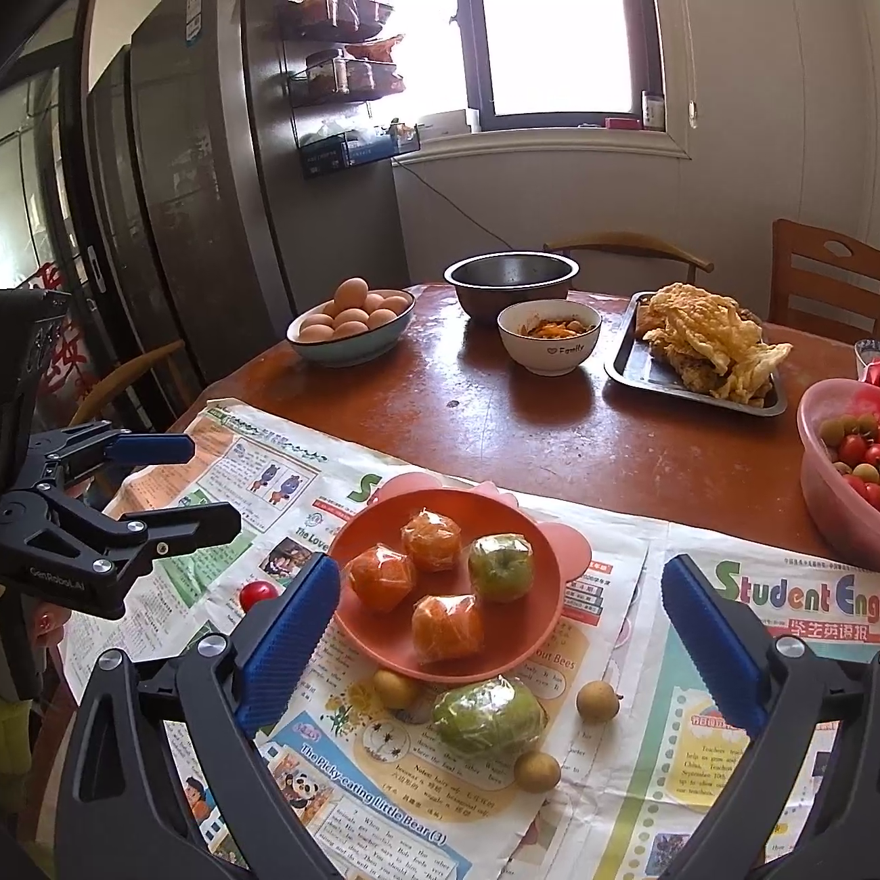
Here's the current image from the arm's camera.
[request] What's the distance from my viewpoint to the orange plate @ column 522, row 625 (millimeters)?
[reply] About 228 mm from the camera.
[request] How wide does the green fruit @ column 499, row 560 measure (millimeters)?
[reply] About 36 mm across.
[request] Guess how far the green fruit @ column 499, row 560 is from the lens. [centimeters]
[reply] The green fruit @ column 499, row 560 sits about 22.2 cm away.
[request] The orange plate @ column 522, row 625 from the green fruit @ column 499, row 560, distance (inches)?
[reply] Roughly 1.7 in.
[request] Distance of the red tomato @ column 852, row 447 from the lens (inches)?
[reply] 10.7 in from the camera.
